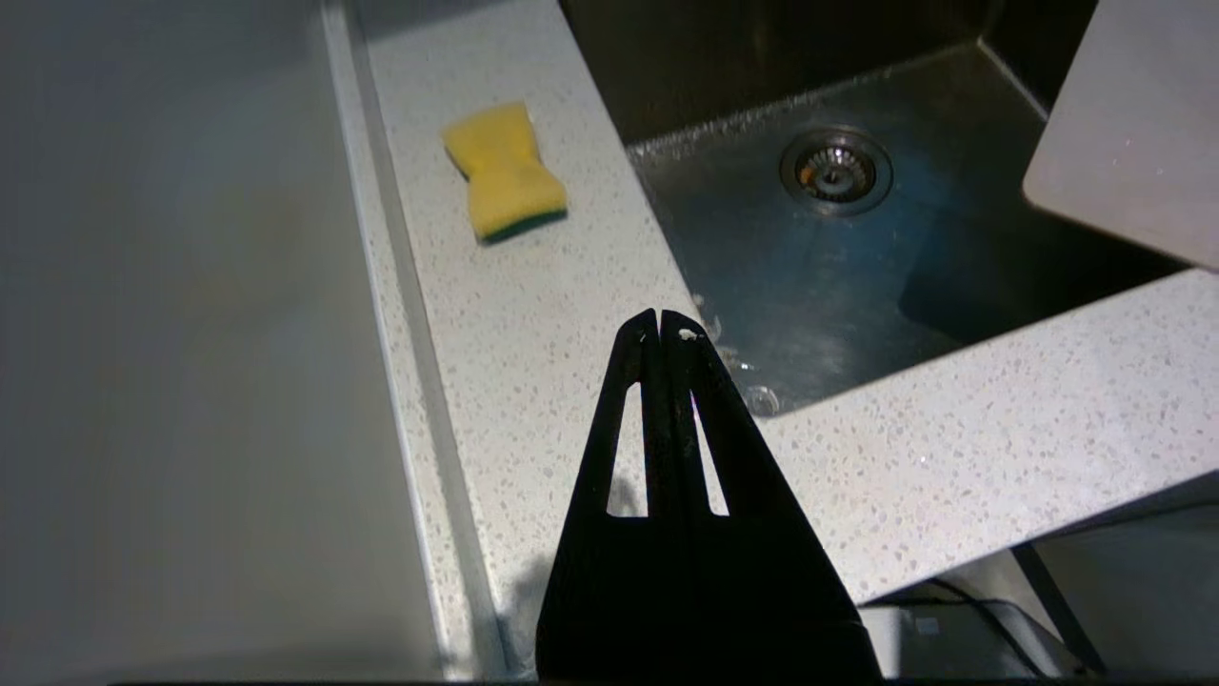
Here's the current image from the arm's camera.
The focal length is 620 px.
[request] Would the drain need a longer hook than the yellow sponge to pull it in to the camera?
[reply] yes
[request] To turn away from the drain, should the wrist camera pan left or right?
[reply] left
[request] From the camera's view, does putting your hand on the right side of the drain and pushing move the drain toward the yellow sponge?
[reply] yes
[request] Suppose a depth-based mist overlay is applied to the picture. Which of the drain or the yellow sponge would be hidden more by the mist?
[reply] the drain
